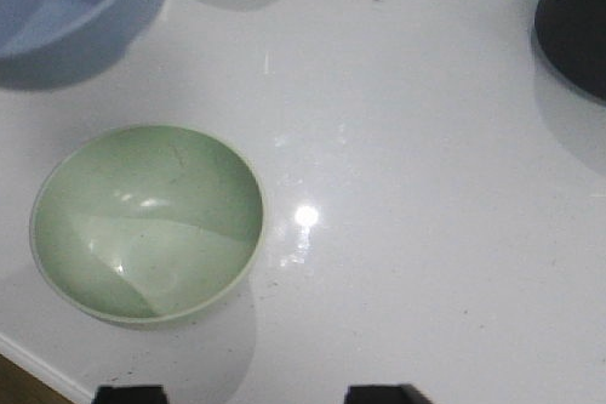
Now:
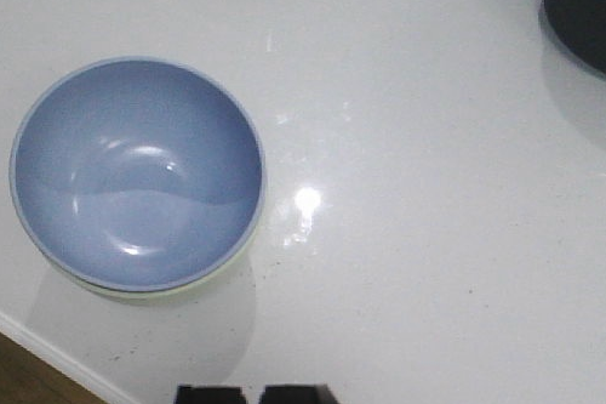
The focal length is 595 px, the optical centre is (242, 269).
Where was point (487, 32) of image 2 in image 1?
[479, 55]
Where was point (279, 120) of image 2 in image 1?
[276, 142]
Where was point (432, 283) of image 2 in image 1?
[428, 303]
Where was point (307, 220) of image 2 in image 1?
[304, 241]
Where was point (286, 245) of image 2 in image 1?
[283, 266]
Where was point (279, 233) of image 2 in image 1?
[276, 254]
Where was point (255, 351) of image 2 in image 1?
[253, 371]
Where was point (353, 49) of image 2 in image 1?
[348, 72]
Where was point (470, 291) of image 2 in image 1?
[466, 311]
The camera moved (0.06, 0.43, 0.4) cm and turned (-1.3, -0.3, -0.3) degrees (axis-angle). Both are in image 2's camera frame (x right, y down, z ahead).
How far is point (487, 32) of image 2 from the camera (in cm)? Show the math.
In image 1: (479, 55)
Lens distortion: small
Without the rotation = (479, 55) rotated by (1.3, 0.3, 0.3) degrees = (486, 40)
Parallax in y = 40 - 32 = 8 px, too small to triangulate
Depth ≈ 46.4 cm
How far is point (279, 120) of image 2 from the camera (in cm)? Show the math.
In image 1: (276, 142)
Lens distortion: small
Without the rotation = (276, 142) rotated by (1.3, 0.3, 0.3) degrees = (280, 128)
Parallax in y = 128 - 120 = 8 px, too small to triangulate
Depth ≈ 42.8 cm
